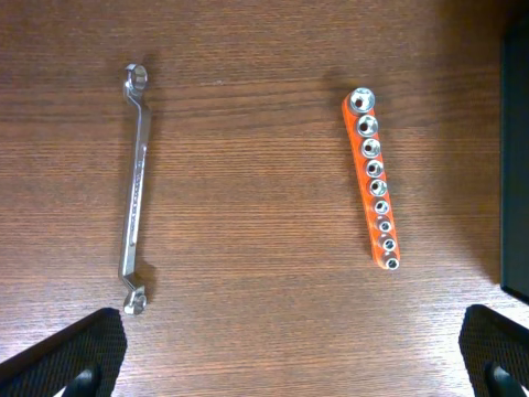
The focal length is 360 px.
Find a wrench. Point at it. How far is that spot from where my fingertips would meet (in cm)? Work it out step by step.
Where the fingertips would meet: pixel (291, 326), depth: about 9.5 cm
Wrench: pixel (136, 81), depth: about 22.7 cm
Ahead = object depth - fingertip depth = 22.7 - 9.5 = 13.2 cm
Right of the fingertips: about -10.0 cm
Down from the fingertips: about -10.9 cm
Distance = sqrt(ahead^2 + right^2 + down^2) = sqrt(13.2^2 + (-10.0)^2 + (-10.9)^2) = 19.8 cm
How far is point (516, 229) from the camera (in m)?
0.242
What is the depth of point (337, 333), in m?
0.258
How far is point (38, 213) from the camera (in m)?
0.240
